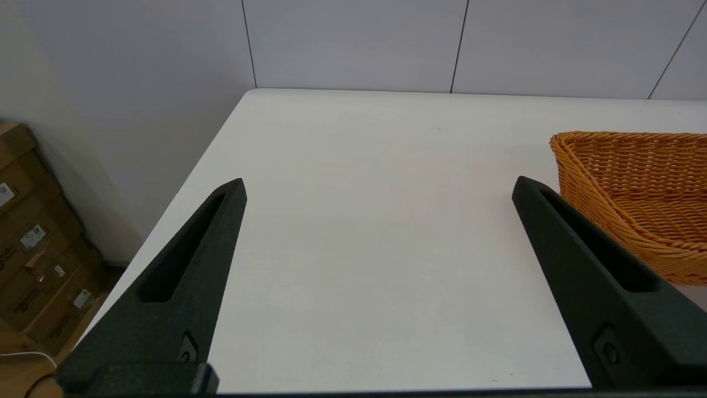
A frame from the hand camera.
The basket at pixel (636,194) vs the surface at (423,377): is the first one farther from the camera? yes
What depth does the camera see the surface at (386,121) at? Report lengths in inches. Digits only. 24.0
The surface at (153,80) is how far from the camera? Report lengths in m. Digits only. 0.678
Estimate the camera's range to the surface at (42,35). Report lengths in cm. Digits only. 62.6
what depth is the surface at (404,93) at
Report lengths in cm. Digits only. 70.0
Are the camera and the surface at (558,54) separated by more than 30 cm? yes
